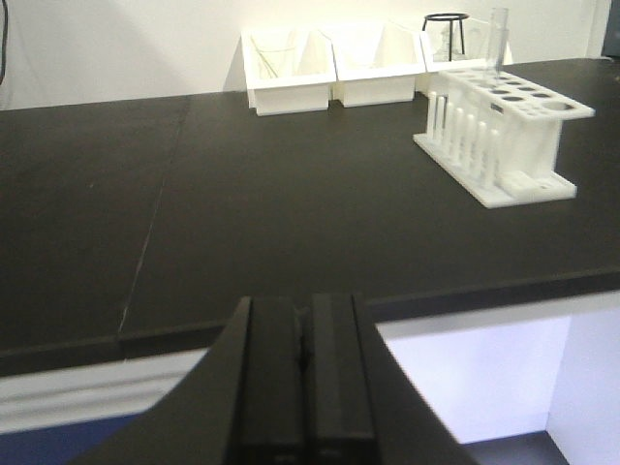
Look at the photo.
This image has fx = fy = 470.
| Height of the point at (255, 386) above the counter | 7.2 inches. |
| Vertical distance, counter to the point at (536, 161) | 1.3 inches. |
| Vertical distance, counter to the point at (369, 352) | 7.2 inches. |
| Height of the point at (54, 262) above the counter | 0.0 inches. |
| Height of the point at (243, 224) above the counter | 0.0 inches. |
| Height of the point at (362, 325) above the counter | 7.1 inches. |
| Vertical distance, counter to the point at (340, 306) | 7.1 inches. |
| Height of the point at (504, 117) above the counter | 3.2 inches. |
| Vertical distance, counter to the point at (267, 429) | 7.3 inches. |
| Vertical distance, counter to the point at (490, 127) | 2.6 inches. |
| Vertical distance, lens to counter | 9.9 inches. |
